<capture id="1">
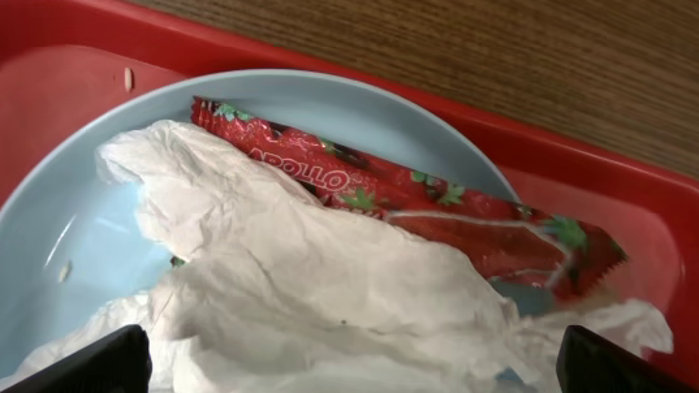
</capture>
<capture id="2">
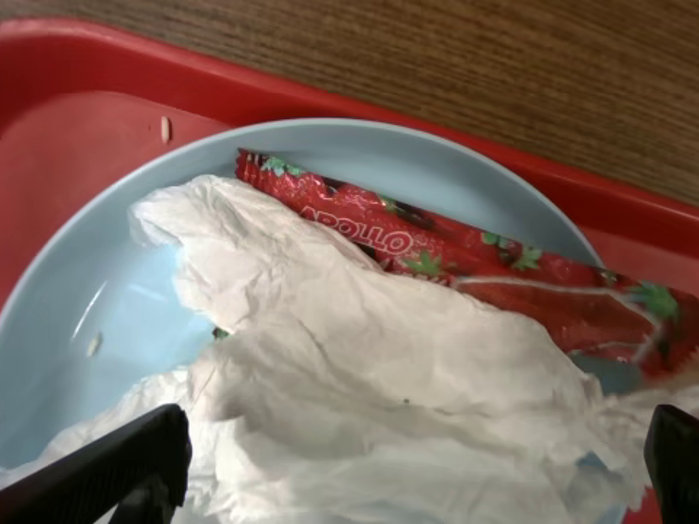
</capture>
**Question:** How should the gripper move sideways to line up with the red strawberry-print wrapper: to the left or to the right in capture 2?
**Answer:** right

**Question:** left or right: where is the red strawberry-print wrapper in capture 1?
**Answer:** right

